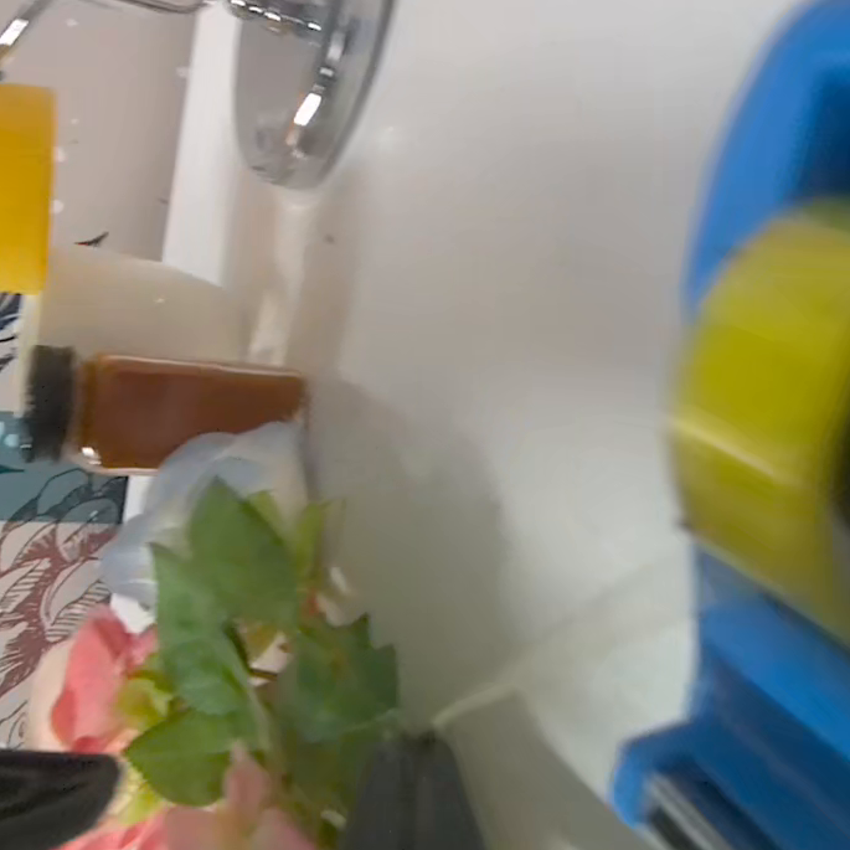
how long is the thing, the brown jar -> About 0.087 metres
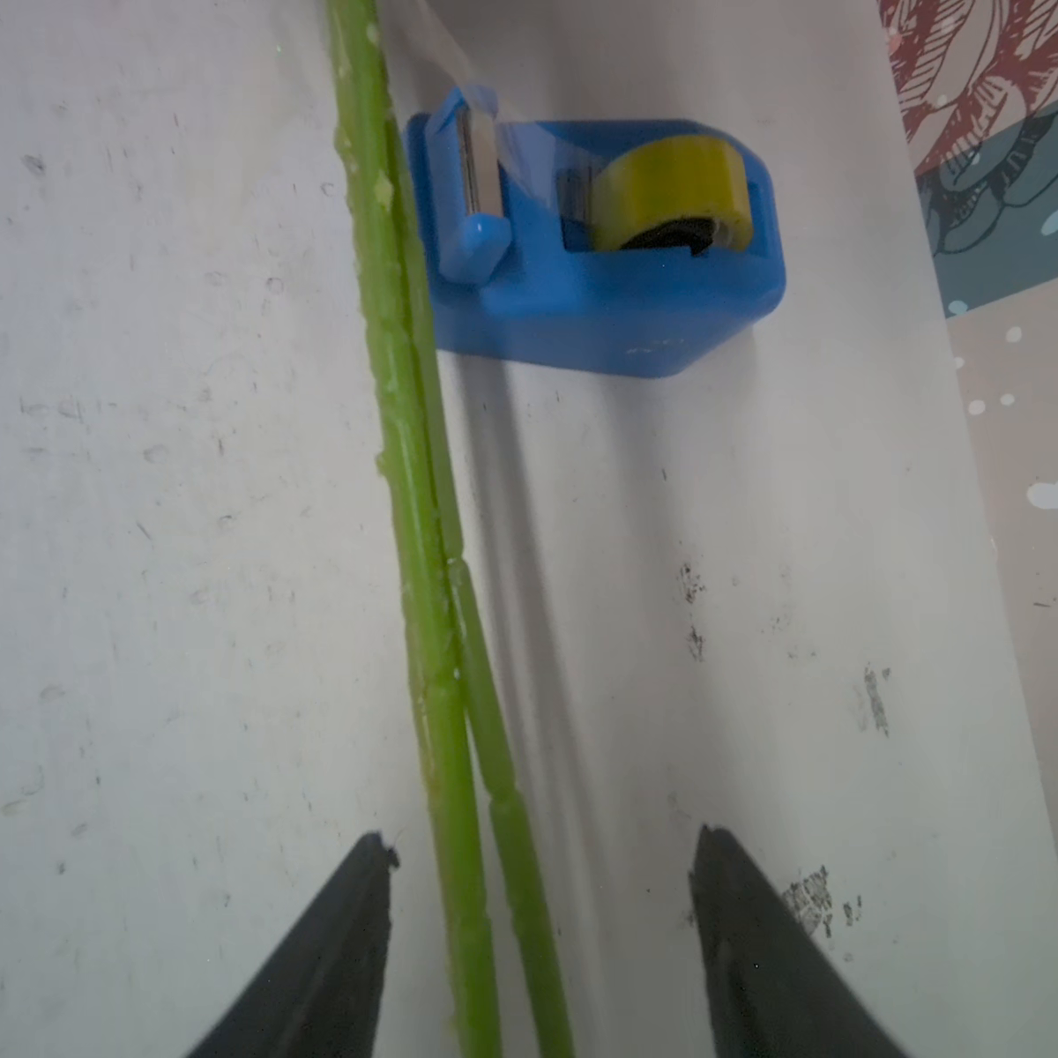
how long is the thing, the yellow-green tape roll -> About 0.042 metres
